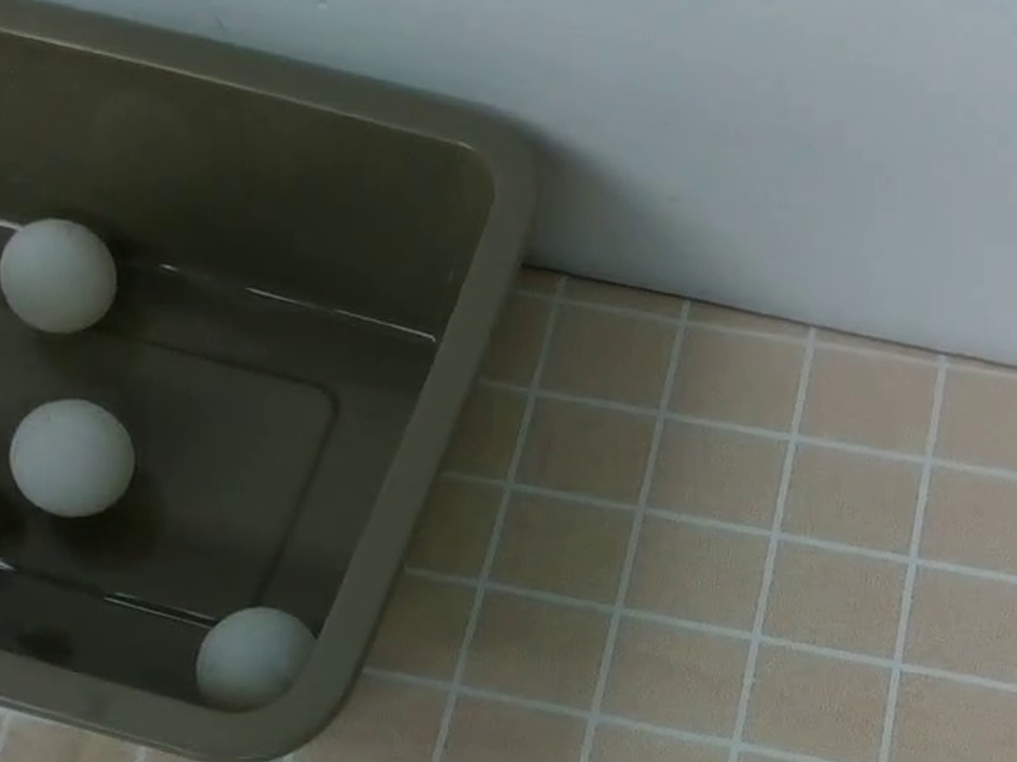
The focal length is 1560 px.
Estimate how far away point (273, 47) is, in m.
0.525
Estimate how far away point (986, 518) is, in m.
0.542
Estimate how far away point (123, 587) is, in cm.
54.4
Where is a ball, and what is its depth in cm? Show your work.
Location: (59, 268)
Endpoints: (57, 219), (57, 331)
Span in pixels = 331 - 219 = 112 px
Physical span: about 3.9 cm
Distance from the camera = focal length * physical span / span in pixels = 1560 * 3.9 / 112 = 54.3 cm
